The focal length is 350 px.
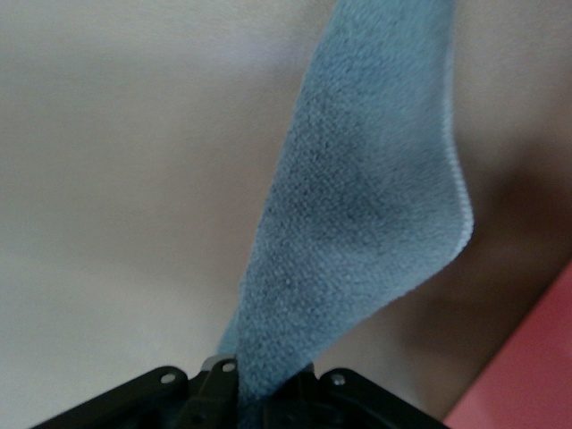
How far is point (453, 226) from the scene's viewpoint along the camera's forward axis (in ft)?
0.589

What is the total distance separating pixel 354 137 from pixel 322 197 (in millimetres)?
51

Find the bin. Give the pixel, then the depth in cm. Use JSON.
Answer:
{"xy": [527, 366], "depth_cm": 20.7}

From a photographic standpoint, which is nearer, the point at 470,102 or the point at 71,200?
the point at 470,102

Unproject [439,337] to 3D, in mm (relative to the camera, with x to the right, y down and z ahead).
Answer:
(94, 76, 215)

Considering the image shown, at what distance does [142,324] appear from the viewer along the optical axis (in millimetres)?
253

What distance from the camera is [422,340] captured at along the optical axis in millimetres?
218

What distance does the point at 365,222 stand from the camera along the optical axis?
20.5 cm

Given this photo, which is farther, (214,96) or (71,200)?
(71,200)

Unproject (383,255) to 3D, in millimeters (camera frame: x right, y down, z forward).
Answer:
(57, 23, 206)

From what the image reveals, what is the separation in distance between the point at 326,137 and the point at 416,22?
0.061 meters

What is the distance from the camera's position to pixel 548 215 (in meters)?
0.175

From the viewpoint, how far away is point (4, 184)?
22.5cm

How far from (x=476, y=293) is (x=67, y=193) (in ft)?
0.847

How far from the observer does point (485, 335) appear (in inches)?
8.21

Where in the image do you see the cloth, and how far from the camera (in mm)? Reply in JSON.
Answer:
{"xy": [357, 224], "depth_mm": 207}

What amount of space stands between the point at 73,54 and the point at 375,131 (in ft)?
0.539

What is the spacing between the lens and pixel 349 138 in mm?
160
